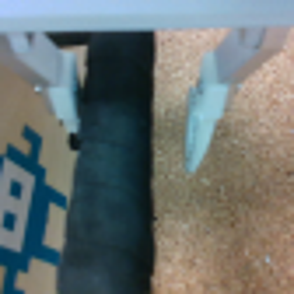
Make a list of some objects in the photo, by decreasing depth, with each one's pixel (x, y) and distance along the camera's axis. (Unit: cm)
- cardboard box: [36, 162]; 20.5 cm
- black fabric roll: [110, 218]; 11.6 cm

